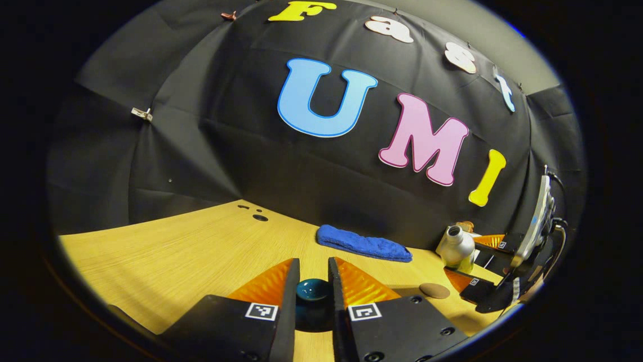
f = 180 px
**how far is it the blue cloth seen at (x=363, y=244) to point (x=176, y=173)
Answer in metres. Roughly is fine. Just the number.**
0.79

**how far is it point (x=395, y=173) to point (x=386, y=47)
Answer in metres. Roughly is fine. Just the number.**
0.70

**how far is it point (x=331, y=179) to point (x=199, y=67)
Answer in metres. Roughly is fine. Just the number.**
0.81

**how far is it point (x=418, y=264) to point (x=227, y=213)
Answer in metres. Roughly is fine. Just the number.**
0.72

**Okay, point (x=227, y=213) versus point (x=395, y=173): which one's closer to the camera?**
point (x=227, y=213)

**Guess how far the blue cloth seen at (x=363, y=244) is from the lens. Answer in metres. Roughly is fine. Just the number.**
0.62

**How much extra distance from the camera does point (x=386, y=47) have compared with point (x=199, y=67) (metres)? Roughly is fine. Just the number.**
0.11

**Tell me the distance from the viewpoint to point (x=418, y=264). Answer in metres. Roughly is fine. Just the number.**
0.56

